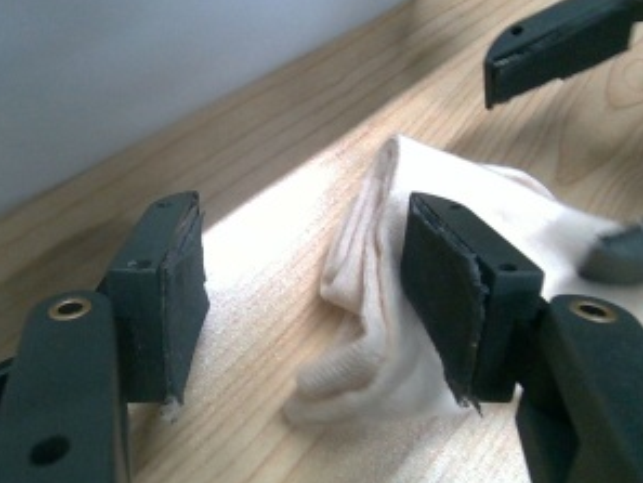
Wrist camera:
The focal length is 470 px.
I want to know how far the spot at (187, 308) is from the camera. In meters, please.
I'd say 0.087 m.
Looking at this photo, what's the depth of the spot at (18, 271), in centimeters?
It's 9.8 cm away.
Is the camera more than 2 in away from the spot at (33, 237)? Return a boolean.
True
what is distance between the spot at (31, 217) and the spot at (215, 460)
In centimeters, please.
About 7.0 cm.
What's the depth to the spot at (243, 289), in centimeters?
About 11.6 cm from the camera.
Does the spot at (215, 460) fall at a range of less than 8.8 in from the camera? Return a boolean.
True
